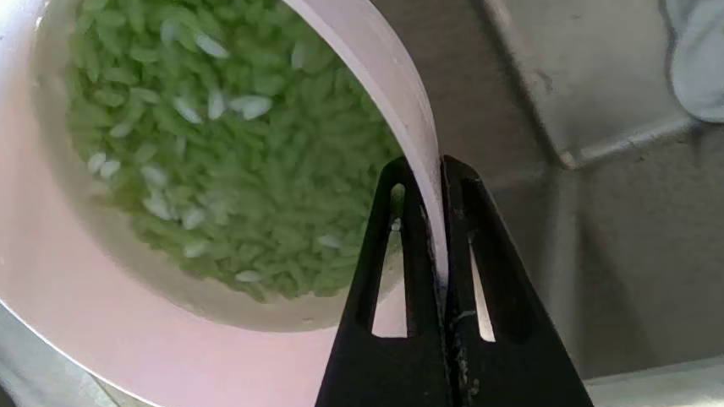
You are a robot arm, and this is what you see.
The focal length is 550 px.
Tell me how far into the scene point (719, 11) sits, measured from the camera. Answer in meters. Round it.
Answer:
0.31 meters
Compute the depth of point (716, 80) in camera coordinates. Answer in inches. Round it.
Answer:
13 inches
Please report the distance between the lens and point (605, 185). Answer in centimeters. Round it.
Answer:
37 centimeters
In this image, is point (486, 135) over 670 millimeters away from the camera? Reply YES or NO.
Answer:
NO
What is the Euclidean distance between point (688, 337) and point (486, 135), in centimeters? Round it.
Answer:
20 centimeters
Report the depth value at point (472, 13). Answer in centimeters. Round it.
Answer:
36 centimeters
